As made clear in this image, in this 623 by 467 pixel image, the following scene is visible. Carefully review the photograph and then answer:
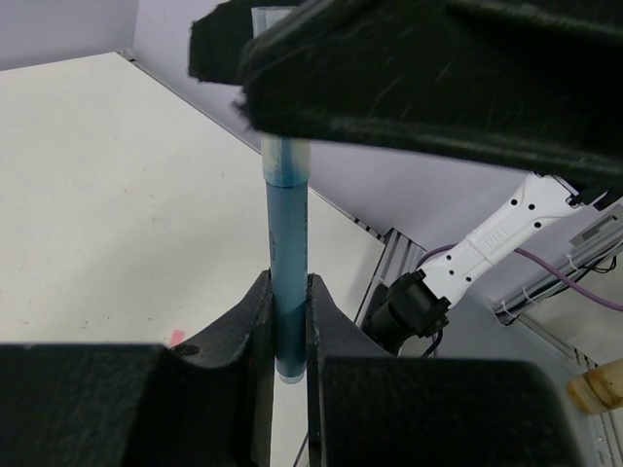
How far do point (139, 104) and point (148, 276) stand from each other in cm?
39.2

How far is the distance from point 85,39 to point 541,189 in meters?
0.820

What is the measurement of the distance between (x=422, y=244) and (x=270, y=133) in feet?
2.702

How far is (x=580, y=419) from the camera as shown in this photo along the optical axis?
72.0 cm

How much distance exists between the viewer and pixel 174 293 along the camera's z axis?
0.499 m

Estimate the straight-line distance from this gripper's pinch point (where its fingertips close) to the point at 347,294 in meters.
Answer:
0.512

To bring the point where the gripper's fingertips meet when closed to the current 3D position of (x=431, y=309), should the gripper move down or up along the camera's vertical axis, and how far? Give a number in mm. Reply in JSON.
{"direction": "down", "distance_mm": 80}

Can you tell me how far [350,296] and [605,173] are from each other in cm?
59.3

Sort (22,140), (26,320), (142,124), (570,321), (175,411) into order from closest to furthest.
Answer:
1. (175,411)
2. (26,320)
3. (22,140)
4. (142,124)
5. (570,321)

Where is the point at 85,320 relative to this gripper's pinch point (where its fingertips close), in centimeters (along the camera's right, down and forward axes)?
(-24.6, 7.7, 27.4)

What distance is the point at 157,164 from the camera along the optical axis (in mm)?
637

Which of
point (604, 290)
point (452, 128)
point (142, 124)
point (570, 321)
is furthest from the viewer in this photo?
point (570, 321)

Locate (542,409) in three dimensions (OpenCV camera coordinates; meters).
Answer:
(0.019, 0.014, 0.031)

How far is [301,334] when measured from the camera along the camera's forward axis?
0.122 m

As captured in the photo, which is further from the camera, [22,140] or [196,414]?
[22,140]

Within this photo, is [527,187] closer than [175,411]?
No

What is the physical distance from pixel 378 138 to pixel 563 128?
3.9cm

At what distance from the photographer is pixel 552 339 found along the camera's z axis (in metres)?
0.866

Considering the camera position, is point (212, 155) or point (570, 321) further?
point (570, 321)

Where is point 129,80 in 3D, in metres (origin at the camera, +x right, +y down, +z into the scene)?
(-0.360, -0.311, 0.755)

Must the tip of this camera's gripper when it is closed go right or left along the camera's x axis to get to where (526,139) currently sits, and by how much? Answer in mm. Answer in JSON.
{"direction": "right", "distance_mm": 46}

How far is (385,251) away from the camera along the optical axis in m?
0.781

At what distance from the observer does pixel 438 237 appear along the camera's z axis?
2.677 ft

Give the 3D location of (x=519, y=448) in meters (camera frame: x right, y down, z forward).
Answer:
(0.016, 0.016, 0.029)

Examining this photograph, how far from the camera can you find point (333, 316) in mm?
98

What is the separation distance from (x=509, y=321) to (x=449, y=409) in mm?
897

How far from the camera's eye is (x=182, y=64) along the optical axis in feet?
2.706
